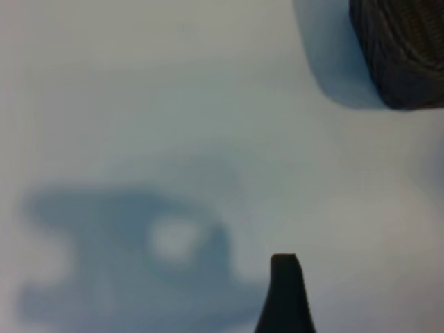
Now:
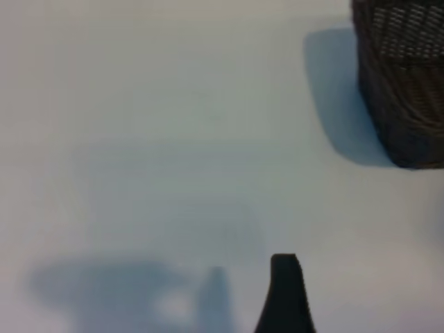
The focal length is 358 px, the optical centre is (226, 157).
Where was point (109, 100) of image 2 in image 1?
[84, 53]
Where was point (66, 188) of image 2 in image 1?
[45, 157]
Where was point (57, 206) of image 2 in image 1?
[36, 177]
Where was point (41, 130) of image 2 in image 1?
[10, 91]
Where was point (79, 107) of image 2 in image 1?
[50, 64]
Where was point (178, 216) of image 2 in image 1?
[168, 184]
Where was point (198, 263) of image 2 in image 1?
[190, 232]
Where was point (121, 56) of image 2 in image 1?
[93, 0]
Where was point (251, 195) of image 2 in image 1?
[245, 157]
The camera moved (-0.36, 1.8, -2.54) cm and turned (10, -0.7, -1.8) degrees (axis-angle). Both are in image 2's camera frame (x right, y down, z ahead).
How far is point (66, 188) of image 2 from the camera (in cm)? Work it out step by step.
In image 1: (45, 157)
Lens distortion: small
Without the rotation = (45, 157) rotated by (-10, 0.7, 1.8) degrees = (47, 214)
Shift in y = 214 − 188 = 26 px
Pixels from centre = 214 − 157 = 57 px
Depth = (focal length × move down − pixels from centre × move ahead) ÷ shift = (358 × 1.8 − 57 × (-2.54)) ÷ 26 = (644.4 − (-144.78)) ÷ 26 = 789.18 ÷ 26 = 30.4 cm
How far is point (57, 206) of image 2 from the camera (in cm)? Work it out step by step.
In image 1: (36, 177)
Lens distortion: small
Without the rotation = (36, 177) rotated by (-10, 0.7, 1.8) degrees = (36, 234)
Shift in y = 234 − 206 = 28 px
Pixels from centre = 234 − 157 = 77 px
Depth = (focal length × move down − pixels from centre × move ahead) ÷ shift = (358 × 1.8 − 77 × (-2.54)) ÷ 28 = (644.4 − (-195.58)) ÷ 28 = 839.98 ÷ 28 = 30.0 cm
